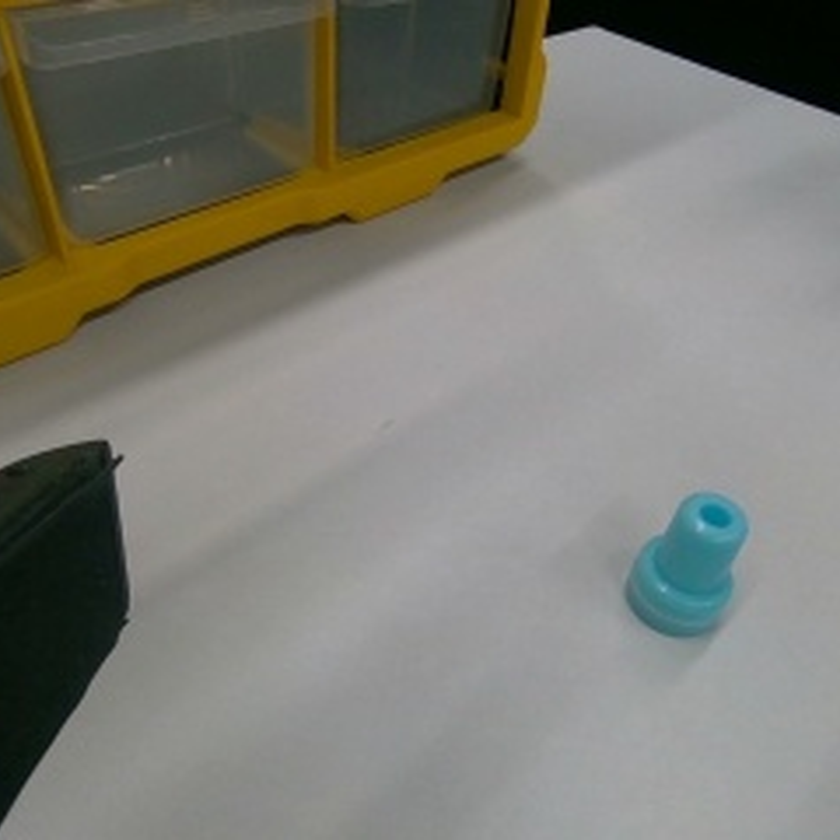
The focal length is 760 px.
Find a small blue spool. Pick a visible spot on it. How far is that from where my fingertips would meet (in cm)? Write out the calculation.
Where the fingertips would meet: pixel (474, 470), depth ≈ 11.4 cm
Small blue spool: pixel (680, 586), depth ≈ 20.0 cm
Ahead = object depth - fingertip depth = 20.0 - 11.4 = 8.6 cm
Right of the fingertips ≈ 6.2 cm
Down from the fingertips ≈ 3.6 cm
Total distance = sqrt(ahead^2 + right^2 + down^2) = sqrt(8.6^2 + 6.2^2 + 3.6^2) = 11.2 cm
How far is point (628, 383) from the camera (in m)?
0.284
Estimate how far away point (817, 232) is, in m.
0.380
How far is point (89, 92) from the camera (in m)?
0.246
